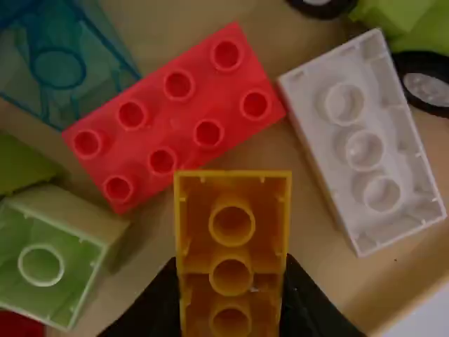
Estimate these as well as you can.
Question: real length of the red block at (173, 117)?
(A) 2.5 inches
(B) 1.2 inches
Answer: A

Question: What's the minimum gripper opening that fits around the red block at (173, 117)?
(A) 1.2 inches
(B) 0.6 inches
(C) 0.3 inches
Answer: A

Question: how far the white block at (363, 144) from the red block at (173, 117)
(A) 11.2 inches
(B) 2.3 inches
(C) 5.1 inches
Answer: B

